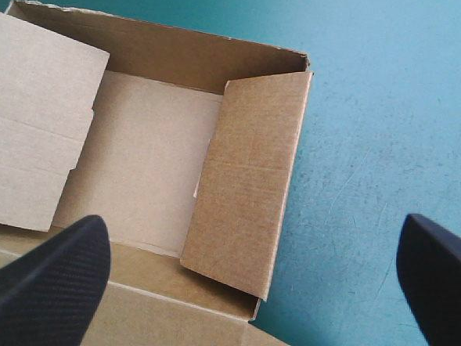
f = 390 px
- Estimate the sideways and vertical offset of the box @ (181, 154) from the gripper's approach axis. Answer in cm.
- Left by 7.4cm; down by 9.0cm.
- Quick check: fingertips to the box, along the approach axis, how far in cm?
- 28.3cm.
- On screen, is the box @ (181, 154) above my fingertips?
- Yes.
